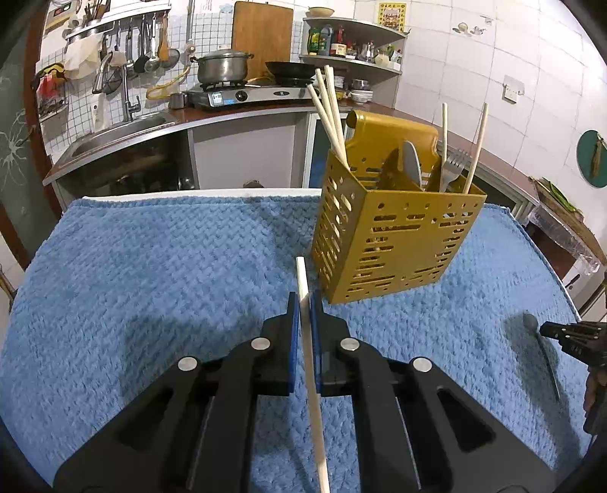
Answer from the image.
Please tell me the depth of the surface at (203, 107) as seen from the camera.
It's roughly 0.839 m from the lens.
From where this photo was taken, how far away is the surface at (204, 159)?
Close to 0.882 m.
dist the surface at (217, 89) to the surface at (203, 107)?
Approximately 0.100 m.
The surface at (173, 79) — depth?
Roughly 0.914 m from the viewpoint.
How much more remote from the camera is the surface at (217, 89) than the surface at (309, 304)?
Something like 0.707 m.
What's the depth to the surface at (227, 273)?
It's about 0.240 m away.
